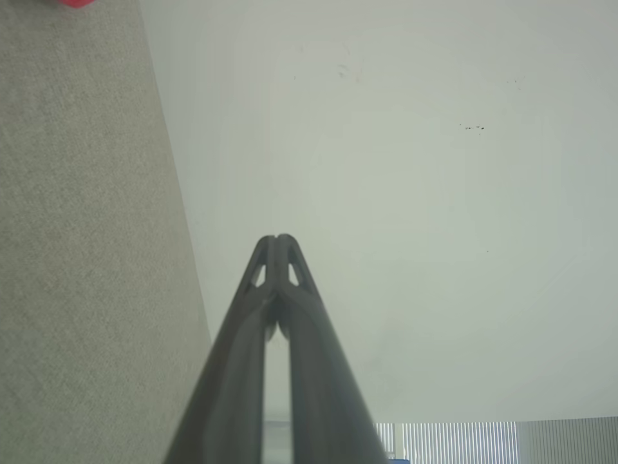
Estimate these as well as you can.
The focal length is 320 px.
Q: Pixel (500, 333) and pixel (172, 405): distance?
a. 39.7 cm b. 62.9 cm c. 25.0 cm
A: b
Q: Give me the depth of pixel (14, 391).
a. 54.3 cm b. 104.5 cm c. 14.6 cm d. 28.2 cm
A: c
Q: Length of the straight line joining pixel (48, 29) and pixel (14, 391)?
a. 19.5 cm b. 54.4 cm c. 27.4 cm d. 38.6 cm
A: a
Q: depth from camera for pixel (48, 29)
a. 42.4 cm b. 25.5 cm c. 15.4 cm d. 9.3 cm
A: c
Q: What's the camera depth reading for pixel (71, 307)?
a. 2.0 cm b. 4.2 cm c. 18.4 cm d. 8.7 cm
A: c
